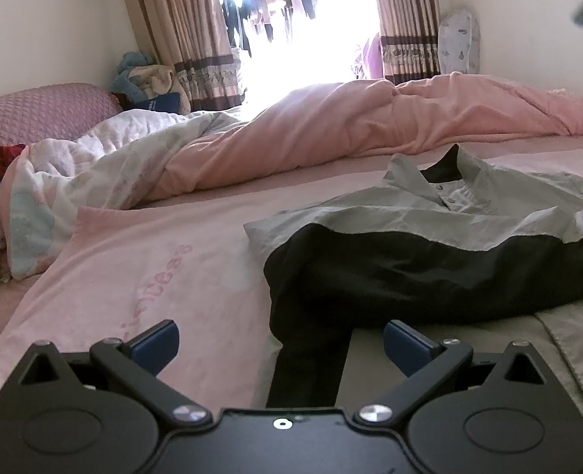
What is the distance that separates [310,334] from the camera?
24.4 cm

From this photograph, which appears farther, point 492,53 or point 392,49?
point 392,49

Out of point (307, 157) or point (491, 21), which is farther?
point (491, 21)

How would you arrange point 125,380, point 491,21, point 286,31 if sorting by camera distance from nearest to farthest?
point 125,380
point 491,21
point 286,31

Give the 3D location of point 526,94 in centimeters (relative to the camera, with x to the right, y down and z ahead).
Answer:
(72.2, -44.1, 70.5)

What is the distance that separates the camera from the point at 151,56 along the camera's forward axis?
2046 mm

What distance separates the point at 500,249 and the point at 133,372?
323 mm

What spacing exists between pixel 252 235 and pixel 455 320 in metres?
0.250

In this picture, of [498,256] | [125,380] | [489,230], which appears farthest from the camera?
[489,230]

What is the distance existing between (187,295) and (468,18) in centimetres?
263.2

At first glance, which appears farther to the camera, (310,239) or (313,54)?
(313,54)

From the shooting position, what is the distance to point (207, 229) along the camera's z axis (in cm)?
48.9

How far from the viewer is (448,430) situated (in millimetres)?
50

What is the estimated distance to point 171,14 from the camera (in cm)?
181.9

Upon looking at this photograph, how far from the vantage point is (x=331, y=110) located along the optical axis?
0.678 meters

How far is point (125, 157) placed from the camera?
65.6 cm

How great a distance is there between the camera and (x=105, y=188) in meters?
0.611

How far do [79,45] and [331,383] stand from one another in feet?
7.754

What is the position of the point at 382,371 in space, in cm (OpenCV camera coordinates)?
(6.6, 9.6, 20.9)

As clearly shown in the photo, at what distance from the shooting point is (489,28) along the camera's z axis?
159.0cm

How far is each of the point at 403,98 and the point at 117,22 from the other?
7.865 feet

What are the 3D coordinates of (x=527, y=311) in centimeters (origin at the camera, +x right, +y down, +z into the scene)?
(21.0, 6.3, 21.9)

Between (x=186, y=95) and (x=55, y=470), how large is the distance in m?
2.370
